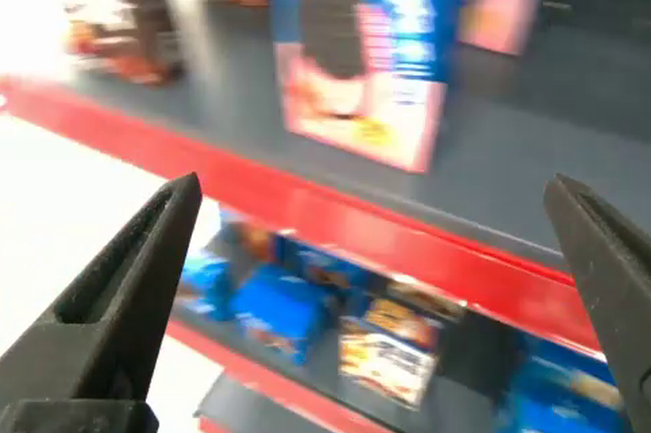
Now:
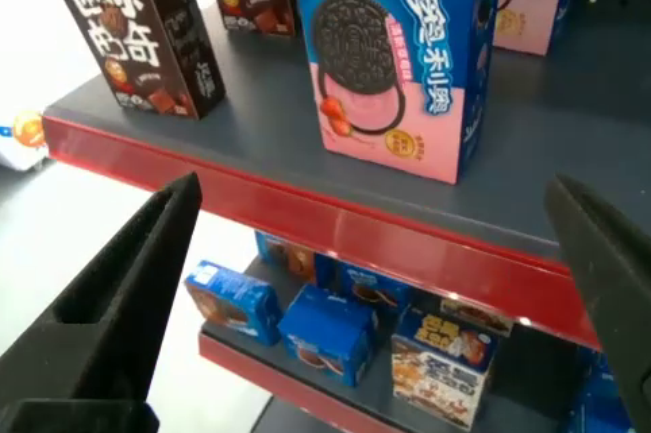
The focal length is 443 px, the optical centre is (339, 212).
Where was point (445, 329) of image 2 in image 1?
[394, 312]
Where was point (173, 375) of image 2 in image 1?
hidden
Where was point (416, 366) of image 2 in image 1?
[363, 347]
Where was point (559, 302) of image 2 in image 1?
[509, 291]
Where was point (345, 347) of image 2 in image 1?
[297, 327]
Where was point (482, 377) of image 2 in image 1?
[429, 358]
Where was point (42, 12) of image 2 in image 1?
out of view
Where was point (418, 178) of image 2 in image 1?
[384, 166]
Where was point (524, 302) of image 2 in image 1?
[477, 289]
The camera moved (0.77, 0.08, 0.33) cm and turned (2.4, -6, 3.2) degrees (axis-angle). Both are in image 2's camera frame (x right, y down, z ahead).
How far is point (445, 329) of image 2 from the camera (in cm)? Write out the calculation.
In image 1: (394, 312)
Lens distortion: small
Corrected for the turn = (394, 312) rotated by (-2.4, 6, -3.2) degrees = (449, 329)
Parallax in x = 449 − 445 = 4 px, too small to triangulate
Estimated depth ≈ 47.1 cm
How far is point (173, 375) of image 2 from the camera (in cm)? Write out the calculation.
In image 1: hidden, so can't triangulate
Estimated depth ≈ 117.8 cm
